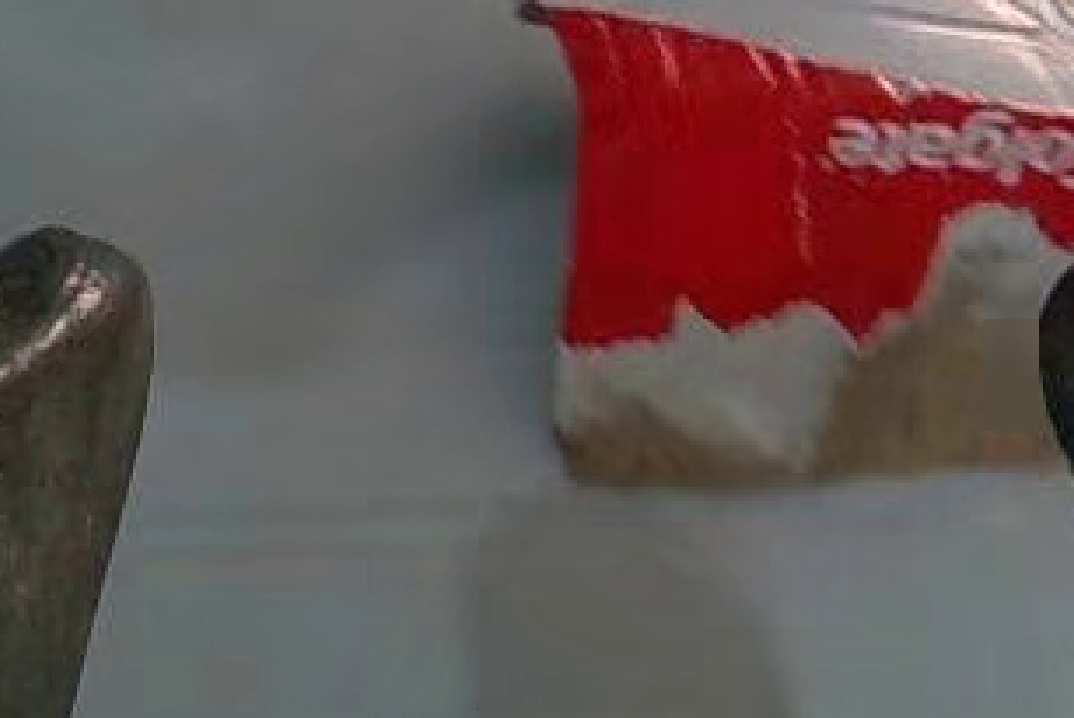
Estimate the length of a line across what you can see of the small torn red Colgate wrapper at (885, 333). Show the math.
True size ≈ 5.1 cm
Edges: (865, 472), (922, 84)
Apparent size = √((922 − 865)² + (472 − 84)²) = 392 px
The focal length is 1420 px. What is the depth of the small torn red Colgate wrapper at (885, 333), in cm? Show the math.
Depth = focal length × true size ÷ apparent size = 1420 × 5.1 ÷ 392 = 18.5 cm
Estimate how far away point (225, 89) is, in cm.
19.0
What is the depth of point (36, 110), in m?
0.175
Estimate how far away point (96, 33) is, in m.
0.190
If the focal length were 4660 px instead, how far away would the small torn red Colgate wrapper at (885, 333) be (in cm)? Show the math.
Depth = focal length × true size ÷ apparent size = 4660 × 5.1 ÷ 392 = 60.6 cm
